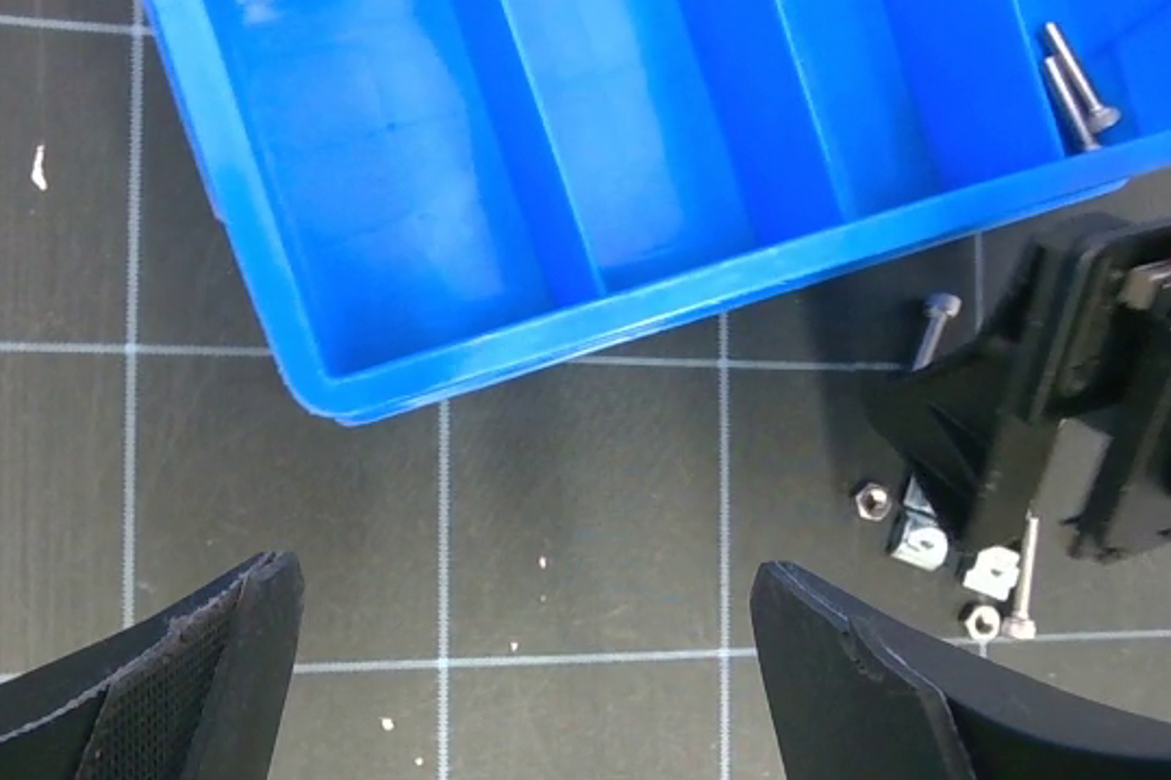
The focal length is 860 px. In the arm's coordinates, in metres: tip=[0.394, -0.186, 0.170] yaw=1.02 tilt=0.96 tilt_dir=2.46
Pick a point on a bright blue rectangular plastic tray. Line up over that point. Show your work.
Bright blue rectangular plastic tray: at (487, 168)
Spot straight below the gripper: (451, 561)
Gap right in the image ≈ 0.011 m
Gap up in the image ≈ 0.139 m
Image right, in the arm's axes = (cos(yaw), sin(yaw)) = (cos(1.02), sin(1.02)) = (0.523, 0.852)
Image up, in the arm's axes = (-sin(yaw), cos(yaw)) = (-0.852, 0.523)
Move = gap right · image right + gap up · image up = 0.011 · (0.523, 0.852) + 0.139 · (-0.852, 0.523) = (-0.113, 0.082) m
Goal = tip + move = (0.394, -0.186) + (-0.113, 0.082) = (0.281, -0.104) m
Length of the move = √((-0.113)² + 0.082²) = 0.140 m
Already lined up (within 0.02 m)? 0.140 ≥ 0.02, so no
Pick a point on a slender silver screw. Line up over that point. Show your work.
Slender silver screw: at (1100, 116)
Spot straight below the gripper: (451, 561)
Gap right in the image ≈ 0.253 m
Gap up in the image ≈ 0.175 m
Image right, in the arm's axes = (cos(yaw), sin(yaw)) = (cos(1.02), sin(1.02)) = (0.523, 0.852)
Image up, in the arm's axes = (-sin(yaw), cos(yaw)) = (-0.852, 0.523)
Move = gap right · image right + gap up · image up = 0.253 · (0.523, 0.852) + 0.175 · (-0.852, 0.523) = (-0.017, 0.307) m
Goal = tip + move = (0.394, -0.186) + (-0.017, 0.307) = (0.377, 0.121) m
Length of the move = √((-0.017)² + 0.307²) = 0.307 m
Already lined up (within 0.02 m)? 0.307 ≥ 0.02, so no
